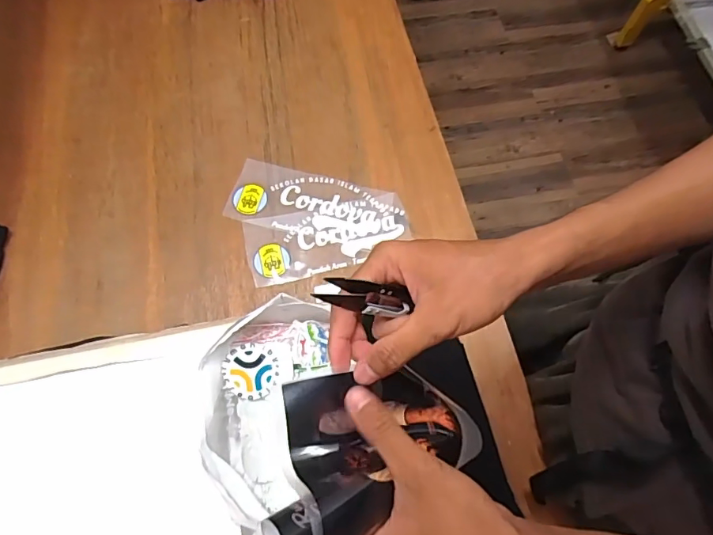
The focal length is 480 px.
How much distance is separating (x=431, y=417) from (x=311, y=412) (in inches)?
3.44

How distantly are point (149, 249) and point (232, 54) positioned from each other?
0.40 meters

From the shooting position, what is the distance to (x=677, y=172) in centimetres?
32.8

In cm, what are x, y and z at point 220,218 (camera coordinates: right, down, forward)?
(-20.8, -7.5, 73.0)

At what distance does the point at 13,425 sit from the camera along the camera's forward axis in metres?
0.45

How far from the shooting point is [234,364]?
1.499 feet

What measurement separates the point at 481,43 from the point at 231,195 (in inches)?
64.16

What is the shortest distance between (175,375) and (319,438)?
251 mm

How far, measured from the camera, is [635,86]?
1.91m

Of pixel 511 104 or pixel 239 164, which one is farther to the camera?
pixel 511 104

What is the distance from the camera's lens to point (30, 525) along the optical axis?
16.94 inches

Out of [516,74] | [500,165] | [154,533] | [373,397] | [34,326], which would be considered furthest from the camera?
[516,74]

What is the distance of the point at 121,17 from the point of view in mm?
859

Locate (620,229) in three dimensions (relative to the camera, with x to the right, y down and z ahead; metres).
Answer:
(0.172, -0.025, 0.310)

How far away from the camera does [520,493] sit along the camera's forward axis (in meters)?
0.59

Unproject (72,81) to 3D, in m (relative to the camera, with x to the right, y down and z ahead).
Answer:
(-0.485, -0.318, 0.813)

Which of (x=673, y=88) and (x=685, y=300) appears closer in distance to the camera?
(x=685, y=300)

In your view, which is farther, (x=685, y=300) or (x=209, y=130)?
(x=209, y=130)

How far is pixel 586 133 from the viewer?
1.80 metres

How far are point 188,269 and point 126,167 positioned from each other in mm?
209

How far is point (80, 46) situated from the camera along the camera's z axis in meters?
0.82

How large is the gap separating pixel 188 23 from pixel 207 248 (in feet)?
1.49

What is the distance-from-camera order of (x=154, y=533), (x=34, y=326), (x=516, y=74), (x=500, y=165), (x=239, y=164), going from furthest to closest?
(x=516, y=74), (x=500, y=165), (x=239, y=164), (x=34, y=326), (x=154, y=533)
